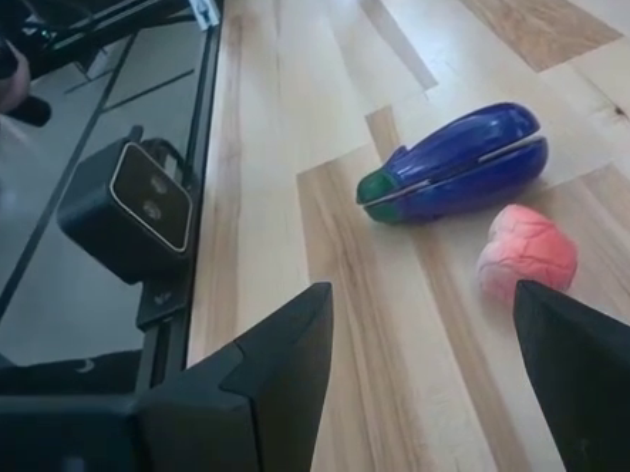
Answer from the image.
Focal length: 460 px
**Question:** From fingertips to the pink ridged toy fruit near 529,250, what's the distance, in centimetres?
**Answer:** About 4.1 centimetres

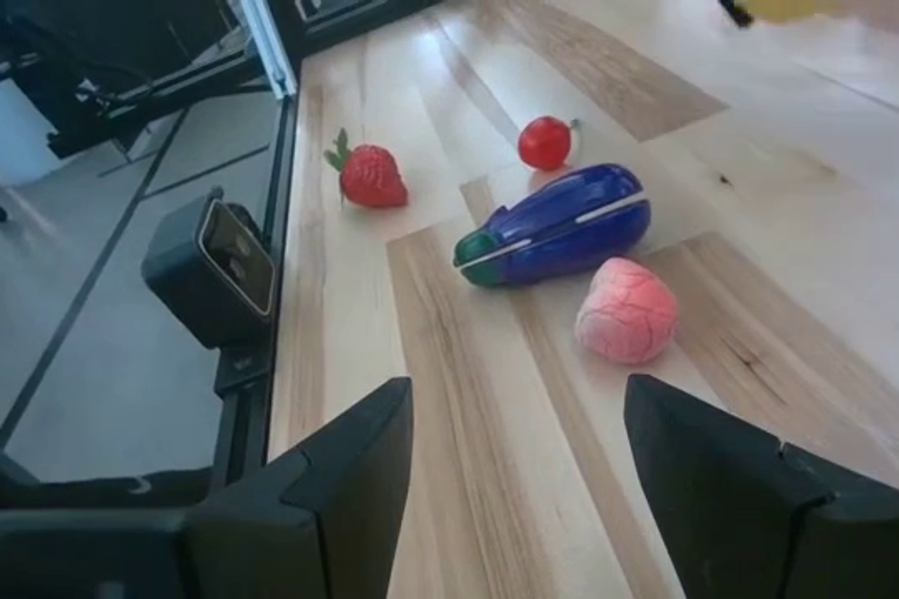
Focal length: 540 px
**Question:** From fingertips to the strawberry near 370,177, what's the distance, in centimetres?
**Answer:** About 19.2 centimetres

